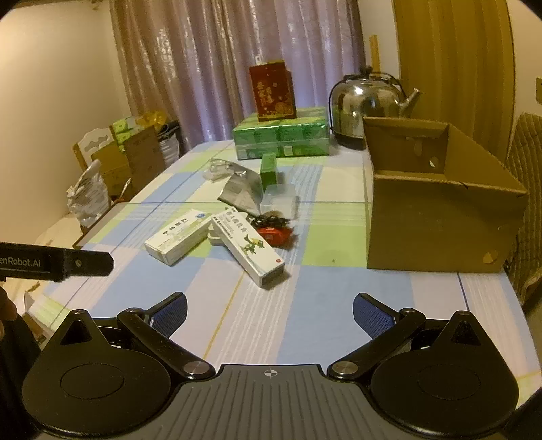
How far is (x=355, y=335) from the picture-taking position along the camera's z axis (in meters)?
0.242

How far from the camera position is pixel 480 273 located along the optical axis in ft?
0.843

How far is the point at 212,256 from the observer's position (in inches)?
15.19

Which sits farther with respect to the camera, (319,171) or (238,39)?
(238,39)

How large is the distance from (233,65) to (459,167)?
1506mm

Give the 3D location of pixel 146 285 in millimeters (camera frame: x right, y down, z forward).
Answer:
(-189, 81, 352)

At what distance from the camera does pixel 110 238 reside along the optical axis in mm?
486

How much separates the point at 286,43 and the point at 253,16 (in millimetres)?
301

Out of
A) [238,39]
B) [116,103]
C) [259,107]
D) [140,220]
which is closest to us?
[140,220]

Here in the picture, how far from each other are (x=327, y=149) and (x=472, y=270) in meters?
0.488

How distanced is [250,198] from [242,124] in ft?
1.164

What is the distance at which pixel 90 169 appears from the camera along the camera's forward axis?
3.375 feet

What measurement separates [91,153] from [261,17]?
1.383m

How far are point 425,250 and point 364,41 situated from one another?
1.453 metres

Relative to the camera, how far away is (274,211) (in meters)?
0.417

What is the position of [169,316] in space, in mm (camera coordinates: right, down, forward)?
(-44, 37, 102)

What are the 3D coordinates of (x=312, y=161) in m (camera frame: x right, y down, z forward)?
(0.113, -0.185, 0.638)

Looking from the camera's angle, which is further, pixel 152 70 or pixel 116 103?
pixel 116 103

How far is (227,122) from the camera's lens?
1.620 meters

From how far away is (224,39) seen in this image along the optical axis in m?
1.274

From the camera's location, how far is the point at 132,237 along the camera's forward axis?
1.550 ft

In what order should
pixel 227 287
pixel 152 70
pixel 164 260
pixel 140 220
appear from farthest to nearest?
pixel 152 70
pixel 140 220
pixel 164 260
pixel 227 287

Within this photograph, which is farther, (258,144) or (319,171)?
(258,144)
